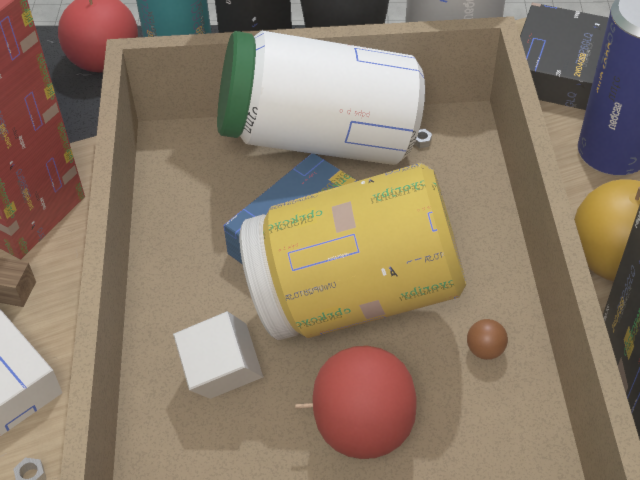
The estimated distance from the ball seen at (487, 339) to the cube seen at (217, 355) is 16.7 cm.
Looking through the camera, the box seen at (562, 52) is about 79.6 cm away.
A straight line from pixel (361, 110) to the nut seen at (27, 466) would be 30.9 cm long.
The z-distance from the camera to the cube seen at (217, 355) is 60.2 cm.
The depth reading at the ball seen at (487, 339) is 63.0 cm.
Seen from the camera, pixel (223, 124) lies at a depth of 68.3 cm.
